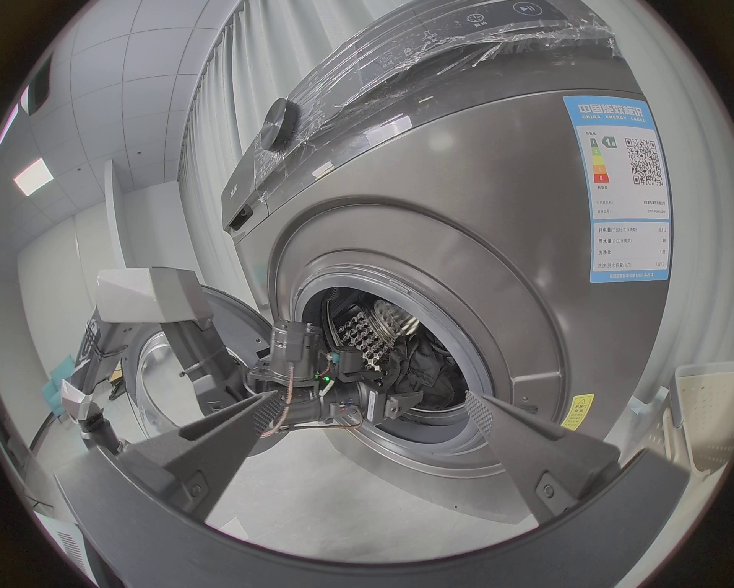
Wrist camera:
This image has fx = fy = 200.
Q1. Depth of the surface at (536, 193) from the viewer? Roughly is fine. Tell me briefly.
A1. Roughly 8 centimeters from the viewpoint.

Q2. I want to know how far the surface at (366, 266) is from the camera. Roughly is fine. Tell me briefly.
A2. It's about 19 centimeters away.

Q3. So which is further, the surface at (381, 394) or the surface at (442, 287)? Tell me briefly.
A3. It's the surface at (381, 394).

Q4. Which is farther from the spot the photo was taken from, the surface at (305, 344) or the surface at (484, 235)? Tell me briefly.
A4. My answer is the surface at (305, 344).

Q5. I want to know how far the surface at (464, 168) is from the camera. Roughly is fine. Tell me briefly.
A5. I'd estimate 10 centimeters.

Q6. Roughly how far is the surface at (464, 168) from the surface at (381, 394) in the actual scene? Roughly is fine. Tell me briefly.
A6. Approximately 25 centimeters.

